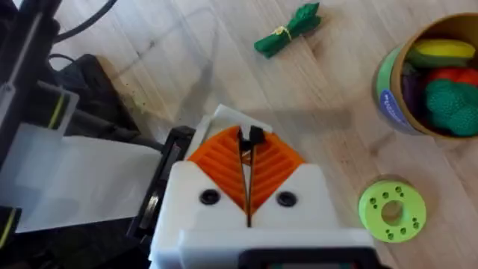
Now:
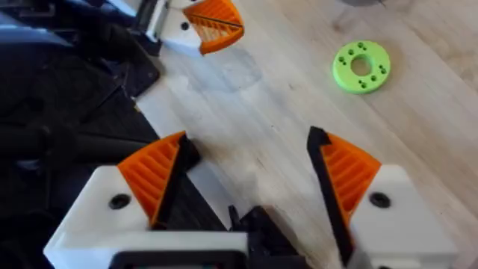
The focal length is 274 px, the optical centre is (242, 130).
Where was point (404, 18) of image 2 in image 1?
[453, 159]
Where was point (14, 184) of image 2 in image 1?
out of view
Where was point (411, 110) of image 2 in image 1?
[431, 268]
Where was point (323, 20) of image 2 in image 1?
[360, 139]
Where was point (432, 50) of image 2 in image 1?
[473, 205]
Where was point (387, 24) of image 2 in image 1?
[432, 162]
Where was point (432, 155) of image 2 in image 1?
out of view
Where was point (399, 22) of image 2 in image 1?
[446, 163]
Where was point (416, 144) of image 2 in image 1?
out of view
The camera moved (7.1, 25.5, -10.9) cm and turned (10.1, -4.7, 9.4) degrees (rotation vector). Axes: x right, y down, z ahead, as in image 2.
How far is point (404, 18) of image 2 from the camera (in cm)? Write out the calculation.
Same point in image 1: (453, 159)
Lens distortion: small
With the camera's turn undone = (453, 159) rotated by (-10.1, 4.7, -9.4) degrees = (504, 172)
Disparity in y = 172 - 18 = 154 px
Pixels from centre = 172 - 130 = 42 px
Depth = (focal length * move down - pixels from centre * move ahead) / disparity = (274 * 25.5 - 42 * (-10.9)) / 154 = (6987 - (-457.8)) / 154 = 7444.8 / 154 = 48.3 cm
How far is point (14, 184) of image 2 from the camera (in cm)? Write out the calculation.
Same point in image 1: out of view, so can't triangulate
Estimated depth: about 152.0 cm
